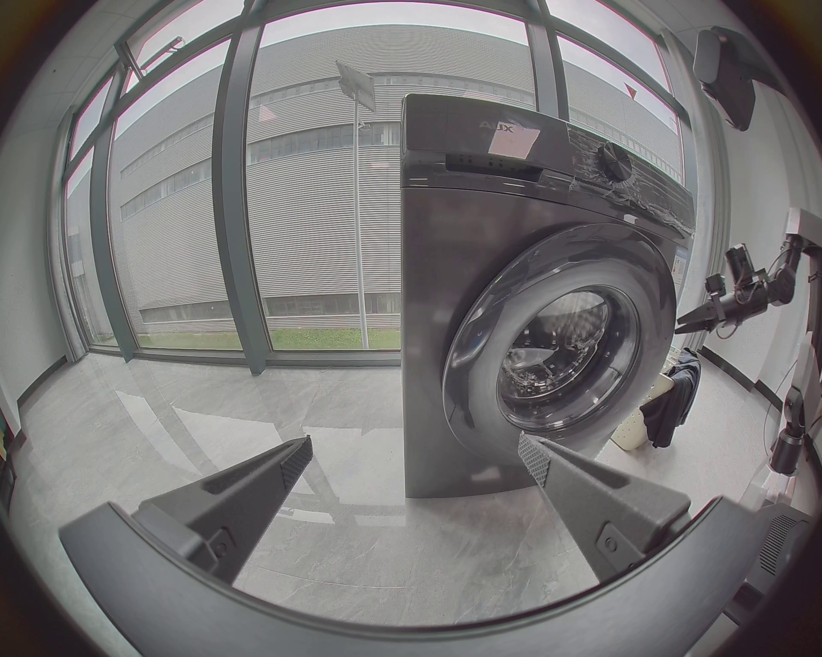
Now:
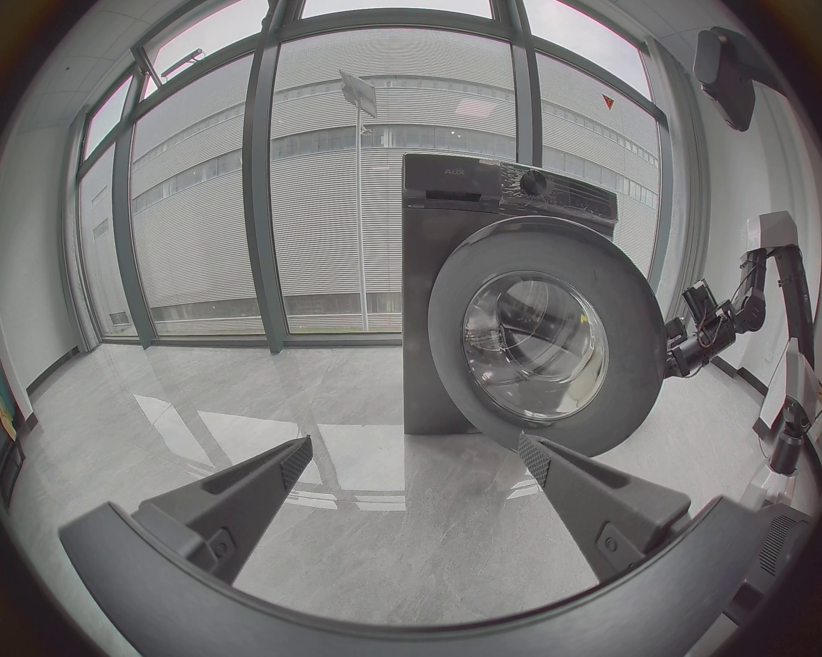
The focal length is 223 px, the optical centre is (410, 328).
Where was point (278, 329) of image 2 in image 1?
[258, 347]
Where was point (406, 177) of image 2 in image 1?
[408, 133]
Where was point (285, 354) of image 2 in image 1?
[267, 376]
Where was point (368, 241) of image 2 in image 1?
[366, 240]
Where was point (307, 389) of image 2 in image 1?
[289, 427]
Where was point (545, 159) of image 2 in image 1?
hidden
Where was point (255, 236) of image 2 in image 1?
[227, 240]
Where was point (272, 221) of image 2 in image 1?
[253, 224]
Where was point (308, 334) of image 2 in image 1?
[296, 351]
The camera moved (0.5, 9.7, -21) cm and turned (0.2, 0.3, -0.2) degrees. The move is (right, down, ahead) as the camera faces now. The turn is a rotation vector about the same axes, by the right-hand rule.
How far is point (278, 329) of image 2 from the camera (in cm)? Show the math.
Match in image 1: (258, 347)
Lens distortion: too large to triangulate
Depth by eye ≈ 125.1 cm
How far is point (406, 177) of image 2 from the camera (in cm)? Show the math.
Match in image 1: (408, 133)
Lens distortion: too large to triangulate
Depth by eye ≈ 40.8 cm
